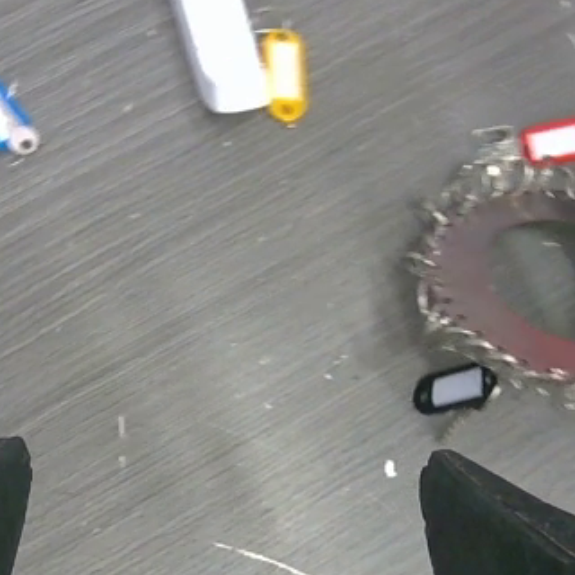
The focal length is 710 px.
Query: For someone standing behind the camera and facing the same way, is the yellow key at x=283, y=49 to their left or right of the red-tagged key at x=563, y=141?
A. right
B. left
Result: B
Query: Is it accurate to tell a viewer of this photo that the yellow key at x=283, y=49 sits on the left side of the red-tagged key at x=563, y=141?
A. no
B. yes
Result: B
